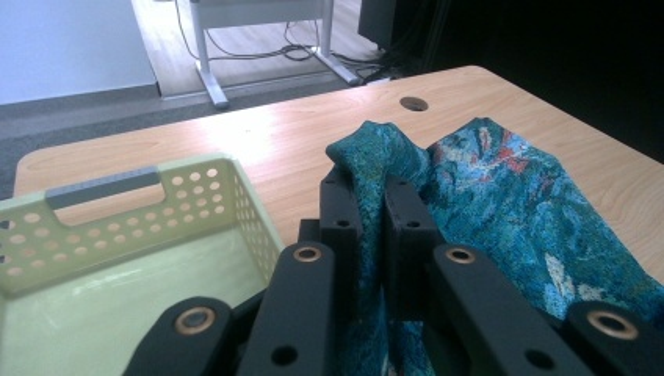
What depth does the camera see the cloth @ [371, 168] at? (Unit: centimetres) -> 10 cm
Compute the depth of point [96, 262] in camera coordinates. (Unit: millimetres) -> 301 mm
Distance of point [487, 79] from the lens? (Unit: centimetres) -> 67 cm
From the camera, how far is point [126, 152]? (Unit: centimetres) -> 42 cm
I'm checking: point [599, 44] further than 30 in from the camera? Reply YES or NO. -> YES
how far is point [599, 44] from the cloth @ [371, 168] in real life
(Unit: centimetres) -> 138 cm
